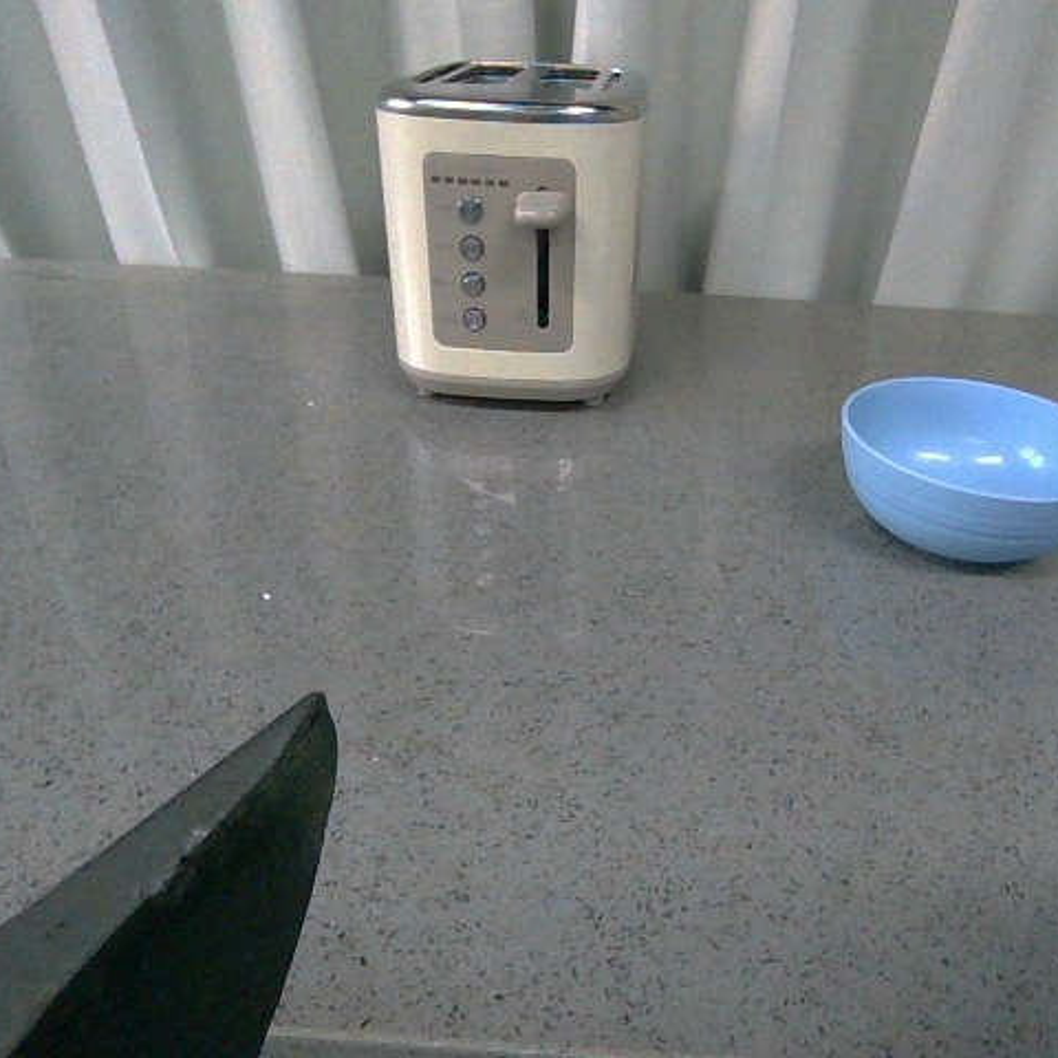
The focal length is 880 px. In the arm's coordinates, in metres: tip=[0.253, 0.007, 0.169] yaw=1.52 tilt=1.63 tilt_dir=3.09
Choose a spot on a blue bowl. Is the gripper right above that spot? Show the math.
Blue bowl: at (979, 472)
Going straight down, the gripper lands: below the picture
Error right in the picture ≈ 0.195 m
Error up in the picture ≈ 0.360 m
Picture right, in the arm's axes = (cos(yaw), sin(yaw)) = (cos(1.52), sin(1.52)) = (0.051, 0.999)
Picture up, in the arm's axes = (-sin(yaw), cos(yaw)) = (-0.999, 0.051)
Move = error right · picture right + error up · picture up = 0.195 · (0.051, 0.999) + 0.360 · (-0.999, 0.051) = (-0.350, 0.213) m
Goal = tip + move = (0.253, 0.007) + (-0.350, 0.213) = (-0.097, 0.220) m
Distance to move = √((-0.350)² + 0.213²) = 0.410 m
Lined up (within 0.02 m)? 0.410 ≥ 0.02, so no
